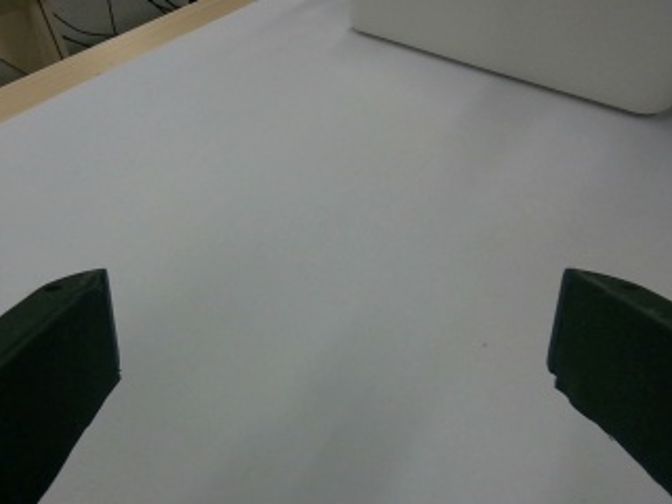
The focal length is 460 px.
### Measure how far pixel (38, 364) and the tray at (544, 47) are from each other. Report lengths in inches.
About 14.5 in

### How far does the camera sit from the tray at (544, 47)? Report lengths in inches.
About 13.1 in

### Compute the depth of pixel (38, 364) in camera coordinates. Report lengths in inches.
About 2.5 in

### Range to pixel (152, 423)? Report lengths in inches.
About 7.0 in

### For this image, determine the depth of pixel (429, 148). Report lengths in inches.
About 12.2 in

